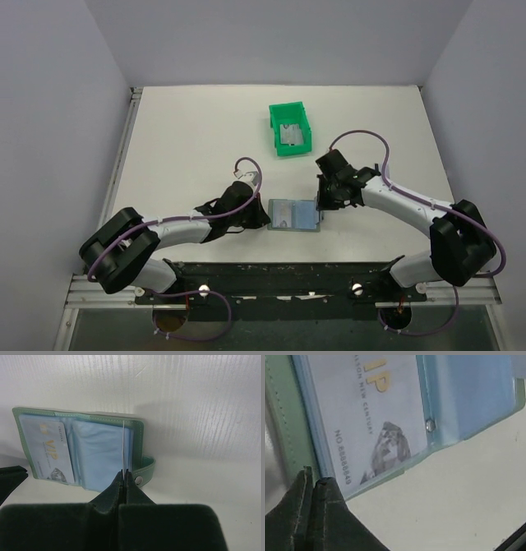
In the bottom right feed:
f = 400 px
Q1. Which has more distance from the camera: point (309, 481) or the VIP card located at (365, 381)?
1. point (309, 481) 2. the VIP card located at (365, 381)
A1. 2

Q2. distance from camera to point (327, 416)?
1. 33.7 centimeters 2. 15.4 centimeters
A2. 2

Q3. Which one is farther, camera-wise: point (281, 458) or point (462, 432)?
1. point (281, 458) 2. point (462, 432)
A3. 2

